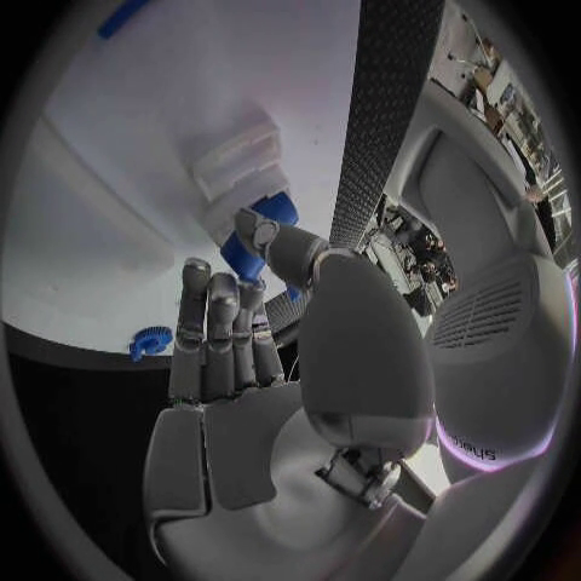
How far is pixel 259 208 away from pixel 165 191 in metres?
0.07

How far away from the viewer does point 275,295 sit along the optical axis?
1.102ft

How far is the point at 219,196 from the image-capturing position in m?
0.11

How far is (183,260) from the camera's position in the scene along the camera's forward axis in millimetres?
136

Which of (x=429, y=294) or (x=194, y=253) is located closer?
(x=194, y=253)

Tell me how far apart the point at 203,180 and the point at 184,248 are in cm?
6.3

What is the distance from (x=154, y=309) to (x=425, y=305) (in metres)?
3.10

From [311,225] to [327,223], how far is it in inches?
1.09

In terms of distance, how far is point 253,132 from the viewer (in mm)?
83

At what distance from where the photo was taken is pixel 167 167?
7.2 cm

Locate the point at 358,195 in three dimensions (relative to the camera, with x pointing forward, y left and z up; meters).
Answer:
(0.200, -0.102, 0.106)

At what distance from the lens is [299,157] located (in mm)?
114

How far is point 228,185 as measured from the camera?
0.311 ft

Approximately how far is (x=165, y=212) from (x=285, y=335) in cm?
139.6

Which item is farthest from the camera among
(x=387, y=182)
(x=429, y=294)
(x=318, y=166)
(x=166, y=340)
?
(x=429, y=294)

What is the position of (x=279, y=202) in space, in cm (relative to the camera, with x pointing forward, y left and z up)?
(10.9, 0.5, 5.0)

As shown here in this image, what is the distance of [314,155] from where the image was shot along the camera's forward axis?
0.12 m

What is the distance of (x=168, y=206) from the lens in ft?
0.30

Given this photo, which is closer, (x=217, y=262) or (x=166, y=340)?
(x=217, y=262)

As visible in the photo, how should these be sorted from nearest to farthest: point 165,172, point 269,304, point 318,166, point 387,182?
point 165,172, point 318,166, point 387,182, point 269,304

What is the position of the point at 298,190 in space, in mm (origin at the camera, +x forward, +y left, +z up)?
(142, -11, 75)

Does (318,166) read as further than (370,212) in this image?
No

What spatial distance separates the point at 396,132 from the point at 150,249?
269mm
